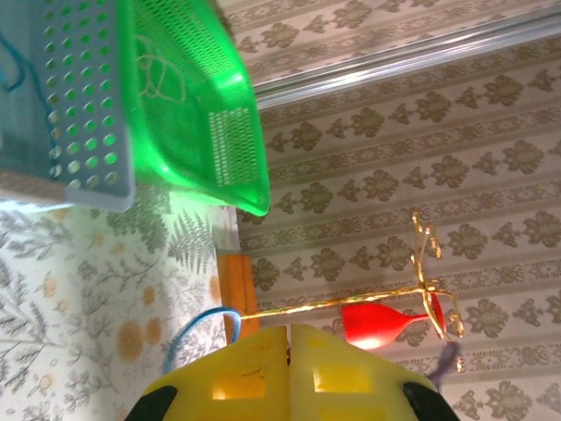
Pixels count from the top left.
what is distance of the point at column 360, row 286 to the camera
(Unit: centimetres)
Around 70.8 centimetres.
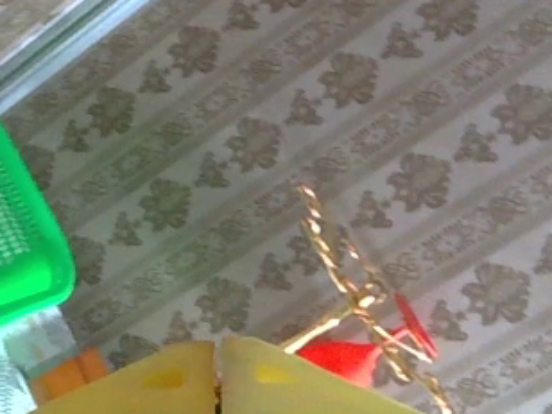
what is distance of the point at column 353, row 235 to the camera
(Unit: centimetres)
Around 81.4 centimetres.
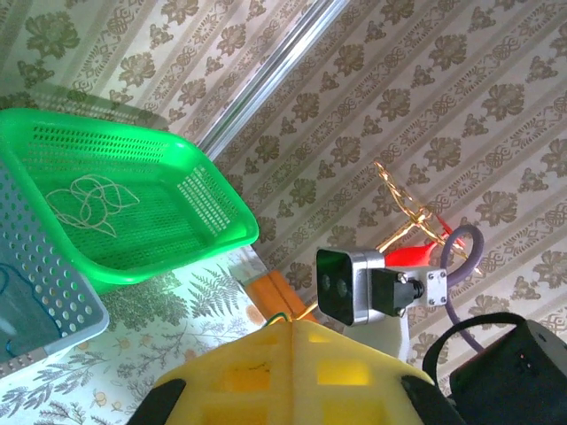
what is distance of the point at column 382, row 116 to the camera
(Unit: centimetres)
Around 71.7 centimetres.
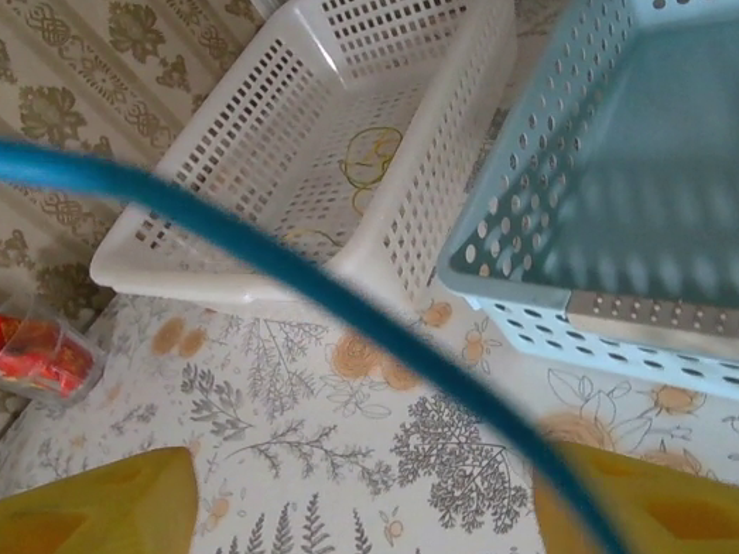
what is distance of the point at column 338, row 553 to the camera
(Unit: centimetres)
Around 28.5 centimetres.
